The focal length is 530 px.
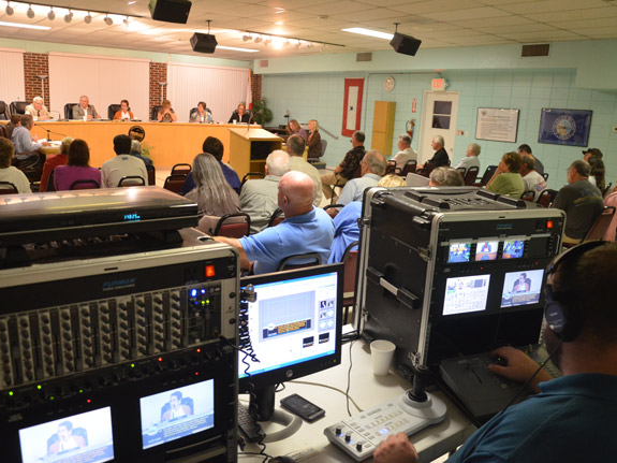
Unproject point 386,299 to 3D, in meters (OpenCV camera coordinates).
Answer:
(0.31, 0.27, 2.10)

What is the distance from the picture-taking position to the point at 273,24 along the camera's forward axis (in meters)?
8.30

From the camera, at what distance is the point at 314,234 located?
2.77 metres

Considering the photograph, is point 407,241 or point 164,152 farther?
point 164,152

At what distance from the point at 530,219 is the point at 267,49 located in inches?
447

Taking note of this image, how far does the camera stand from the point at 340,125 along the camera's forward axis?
13.2 meters

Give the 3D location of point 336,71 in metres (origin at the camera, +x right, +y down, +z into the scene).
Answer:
(0.66, -3.79, 12.60)

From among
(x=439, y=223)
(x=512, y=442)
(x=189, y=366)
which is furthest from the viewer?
(x=439, y=223)

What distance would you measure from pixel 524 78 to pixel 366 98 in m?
3.94

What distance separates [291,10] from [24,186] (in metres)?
4.02

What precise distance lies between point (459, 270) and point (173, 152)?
31.5ft

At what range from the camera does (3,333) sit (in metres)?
1.03

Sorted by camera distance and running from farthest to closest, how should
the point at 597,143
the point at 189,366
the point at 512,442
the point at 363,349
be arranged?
the point at 597,143
the point at 363,349
the point at 189,366
the point at 512,442

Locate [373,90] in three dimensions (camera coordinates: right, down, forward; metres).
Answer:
(1.50, -3.23, 12.25)

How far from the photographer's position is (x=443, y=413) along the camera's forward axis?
1.76 m

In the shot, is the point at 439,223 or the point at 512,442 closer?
the point at 512,442

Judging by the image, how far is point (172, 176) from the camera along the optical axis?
5.68m

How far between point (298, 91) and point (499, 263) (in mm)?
13248

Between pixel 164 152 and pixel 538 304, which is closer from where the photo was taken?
pixel 538 304

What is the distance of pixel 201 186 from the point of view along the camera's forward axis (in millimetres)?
4256

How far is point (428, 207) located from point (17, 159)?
6.96m

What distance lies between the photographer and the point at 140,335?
3.92 ft

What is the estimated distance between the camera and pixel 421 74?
36.5ft
